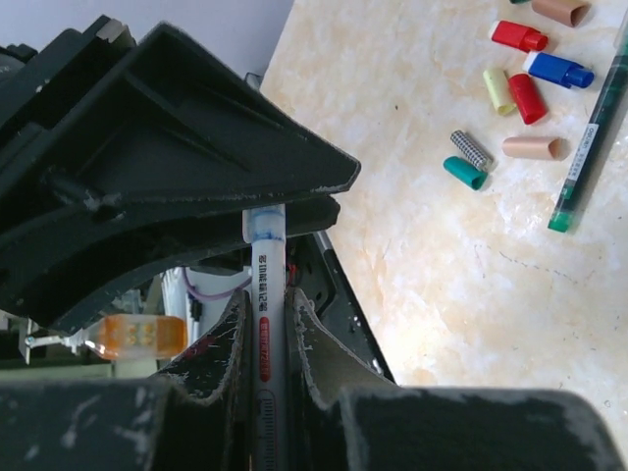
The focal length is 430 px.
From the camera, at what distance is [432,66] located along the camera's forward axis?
33.9 centimetres

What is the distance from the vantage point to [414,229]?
343 mm

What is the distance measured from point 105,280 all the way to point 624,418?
0.249 meters

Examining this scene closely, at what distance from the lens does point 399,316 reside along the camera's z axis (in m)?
0.350

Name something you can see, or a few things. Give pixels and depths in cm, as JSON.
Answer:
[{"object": "white pen", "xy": [267, 257], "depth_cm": 13.6}]

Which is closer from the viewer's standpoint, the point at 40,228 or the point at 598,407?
the point at 40,228

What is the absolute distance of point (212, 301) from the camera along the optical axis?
697 millimetres

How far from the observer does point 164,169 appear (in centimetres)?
13.0

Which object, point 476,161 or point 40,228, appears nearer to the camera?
point 40,228

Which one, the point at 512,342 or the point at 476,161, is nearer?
the point at 512,342

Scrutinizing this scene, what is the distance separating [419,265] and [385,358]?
0.086 meters

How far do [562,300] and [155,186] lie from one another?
0.745 ft

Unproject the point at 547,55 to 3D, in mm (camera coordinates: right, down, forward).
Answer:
(133, -103, 250)

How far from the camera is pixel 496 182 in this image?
0.935 ft

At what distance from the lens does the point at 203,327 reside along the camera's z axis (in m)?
0.727

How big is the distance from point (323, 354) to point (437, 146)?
0.275 m

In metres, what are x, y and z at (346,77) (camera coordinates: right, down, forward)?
(0.033, -0.161, 0.436)

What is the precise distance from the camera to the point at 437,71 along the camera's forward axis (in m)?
0.334
